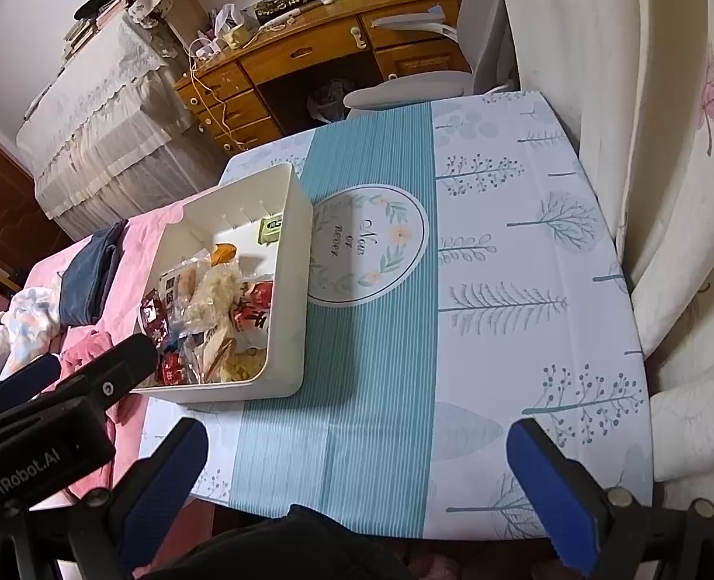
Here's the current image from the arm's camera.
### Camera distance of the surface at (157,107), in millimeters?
About 1248 mm.

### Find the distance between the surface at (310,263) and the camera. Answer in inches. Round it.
Close to 19 in.

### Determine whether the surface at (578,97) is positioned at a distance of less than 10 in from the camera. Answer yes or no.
no

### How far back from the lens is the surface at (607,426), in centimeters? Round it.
Close to 26 cm.

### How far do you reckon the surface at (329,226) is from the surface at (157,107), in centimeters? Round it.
About 133 cm.

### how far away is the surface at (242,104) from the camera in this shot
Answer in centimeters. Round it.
Maybe 128 cm.

